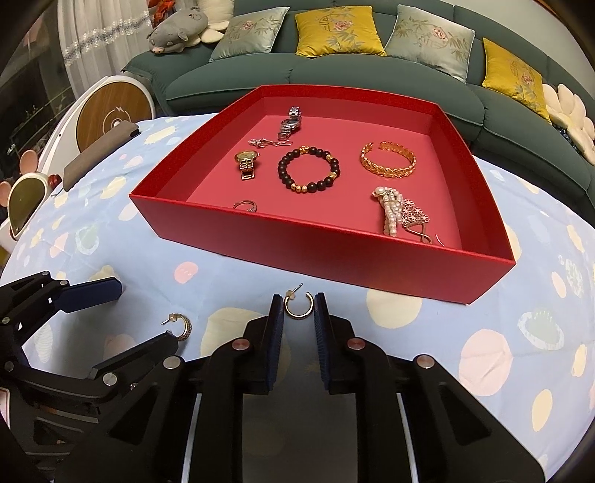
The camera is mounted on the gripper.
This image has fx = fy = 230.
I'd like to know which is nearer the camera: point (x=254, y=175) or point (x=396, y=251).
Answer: point (x=396, y=251)
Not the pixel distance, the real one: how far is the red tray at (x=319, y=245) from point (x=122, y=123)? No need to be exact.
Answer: ~598 mm
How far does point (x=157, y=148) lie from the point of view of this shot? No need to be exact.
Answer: ~277 mm
